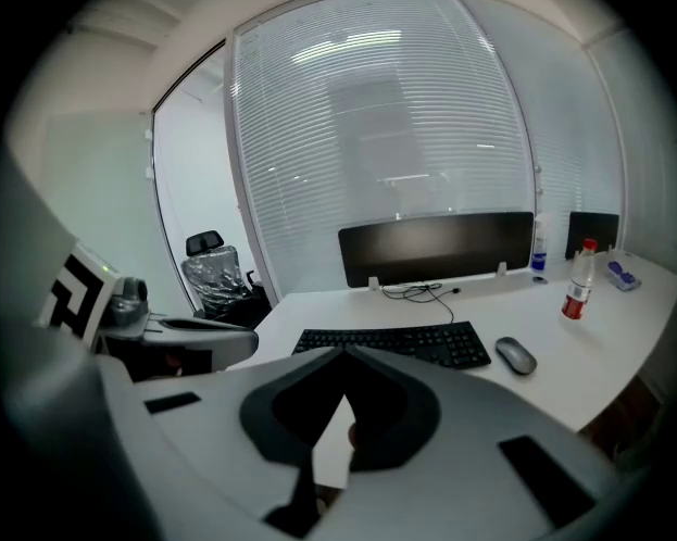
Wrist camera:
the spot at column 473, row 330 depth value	30.6 cm
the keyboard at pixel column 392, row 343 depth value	34.4 cm
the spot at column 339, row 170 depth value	55.0 cm
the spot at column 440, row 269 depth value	55.3 cm
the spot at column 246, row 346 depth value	13.5 cm
